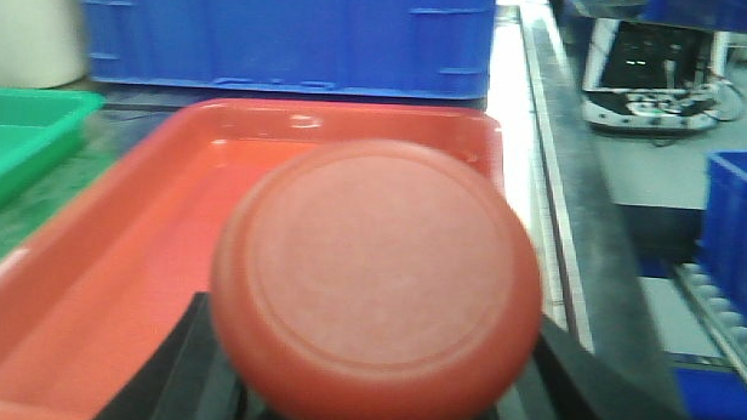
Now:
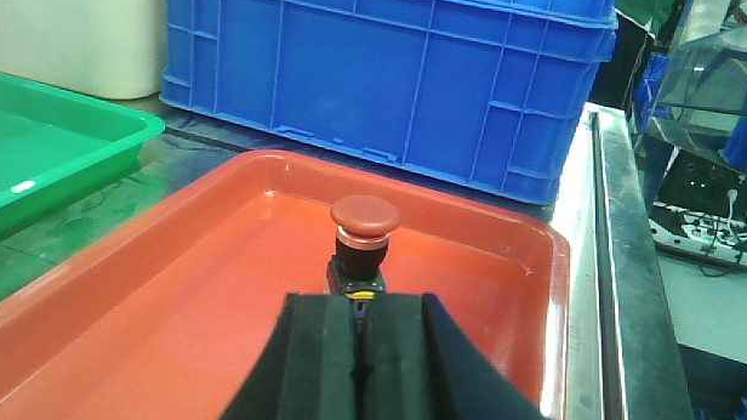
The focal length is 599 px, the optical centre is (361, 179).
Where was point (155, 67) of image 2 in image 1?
[79, 47]
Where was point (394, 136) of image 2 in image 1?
[328, 64]
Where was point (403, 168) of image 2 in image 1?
[342, 92]
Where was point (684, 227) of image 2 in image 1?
[629, 106]
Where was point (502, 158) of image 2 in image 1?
[433, 62]
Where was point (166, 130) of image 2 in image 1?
[105, 106]
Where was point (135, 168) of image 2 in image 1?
[80, 146]
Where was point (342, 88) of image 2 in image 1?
[268, 27]
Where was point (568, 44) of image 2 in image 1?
out of view
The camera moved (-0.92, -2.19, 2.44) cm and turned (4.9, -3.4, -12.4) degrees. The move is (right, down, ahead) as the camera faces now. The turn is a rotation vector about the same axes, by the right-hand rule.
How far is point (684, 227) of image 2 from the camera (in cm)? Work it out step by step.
In image 1: (629, 106)
Lens distortion: small
Without the rotation = (629, 106) rotated by (-4.9, 3.4, 12.4) degrees = (676, 220)
Parallax in x = 676 - 684 = -8 px, too small to triangulate
Depth by eye ~ 211.9 cm
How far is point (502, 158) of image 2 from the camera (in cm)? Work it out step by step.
In image 1: (433, 62)
Lens distortion: small
Without the rotation = (433, 62) rotated by (-4.9, 3.4, 12.4) degrees = (486, 135)
Parallax in y = 135 - 158 = -23 px
Pixels from centre = 135 - 179 = -44 px
Depth = (focal length * move down - pixels from centre * move ahead) / parallax = (599 * (-2.19) - (-44) * 2.44) / (-23) = (-1311.81 - (-107.36)) / (-23) = -1204.45 / (-23) = 52.4 cm
